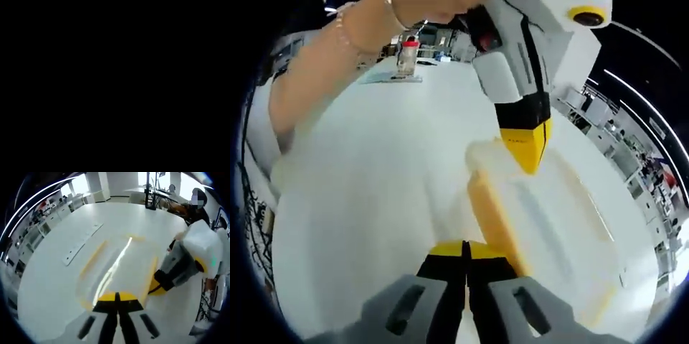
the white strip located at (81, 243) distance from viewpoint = 32.5 centimeters
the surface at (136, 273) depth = 22.2 centimeters
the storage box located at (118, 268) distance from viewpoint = 23.7 centimeters
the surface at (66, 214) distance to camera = 161.1 centimeters
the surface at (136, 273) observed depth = 22.2 centimeters
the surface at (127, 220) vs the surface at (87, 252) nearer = The surface at (87, 252)
